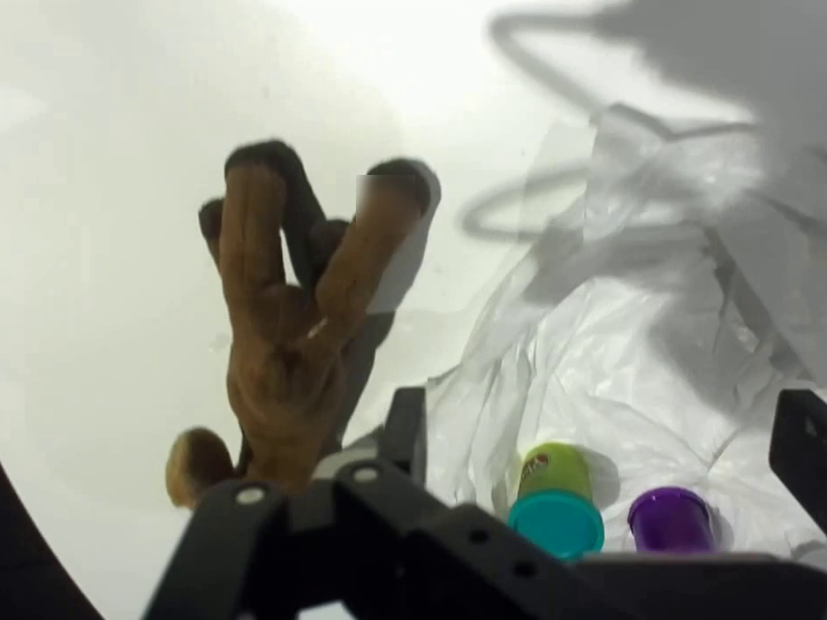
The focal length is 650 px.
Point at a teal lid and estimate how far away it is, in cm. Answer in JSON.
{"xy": [553, 517], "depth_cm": 33.4}
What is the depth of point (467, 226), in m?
0.327
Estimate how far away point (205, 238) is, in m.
0.323
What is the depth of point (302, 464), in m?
0.345
